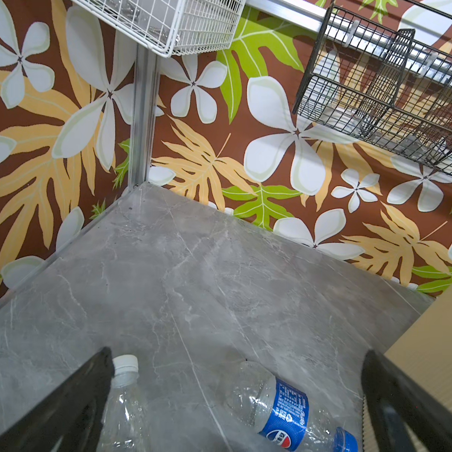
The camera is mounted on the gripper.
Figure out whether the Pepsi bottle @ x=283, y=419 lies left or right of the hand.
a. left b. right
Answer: b. right
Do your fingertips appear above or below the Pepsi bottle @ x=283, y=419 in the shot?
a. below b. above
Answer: b. above
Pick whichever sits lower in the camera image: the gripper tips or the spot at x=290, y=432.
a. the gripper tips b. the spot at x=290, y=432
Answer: b. the spot at x=290, y=432
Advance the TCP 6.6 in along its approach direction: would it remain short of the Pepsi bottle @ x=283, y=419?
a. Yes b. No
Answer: b. No
